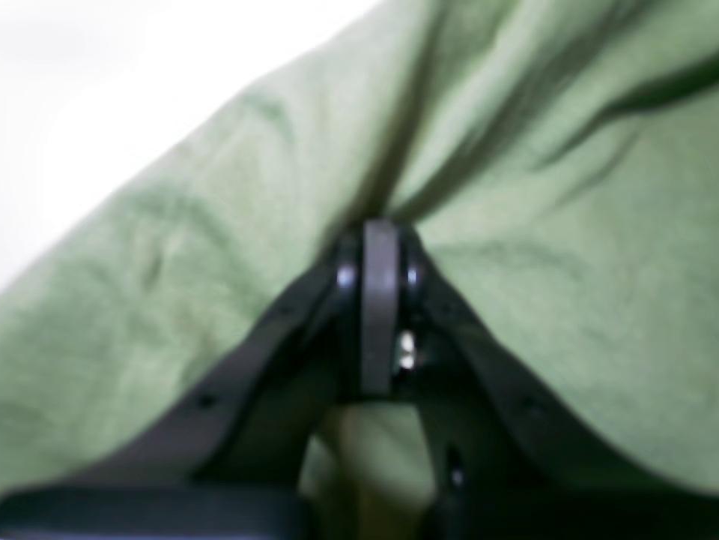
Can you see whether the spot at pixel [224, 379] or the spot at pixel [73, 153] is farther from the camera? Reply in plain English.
The spot at pixel [73, 153] is farther.
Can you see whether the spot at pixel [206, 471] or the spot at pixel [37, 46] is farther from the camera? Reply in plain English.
The spot at pixel [37, 46] is farther.
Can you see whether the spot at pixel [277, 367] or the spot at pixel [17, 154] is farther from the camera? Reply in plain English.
The spot at pixel [17, 154] is farther.
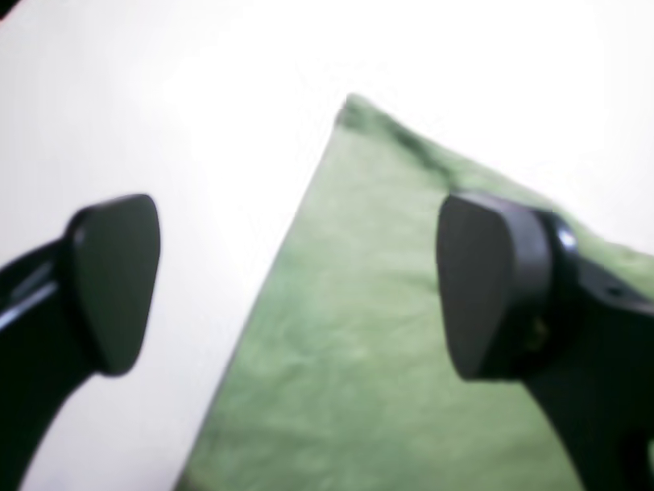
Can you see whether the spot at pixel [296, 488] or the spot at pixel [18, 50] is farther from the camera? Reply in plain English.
The spot at pixel [18, 50] is farther.
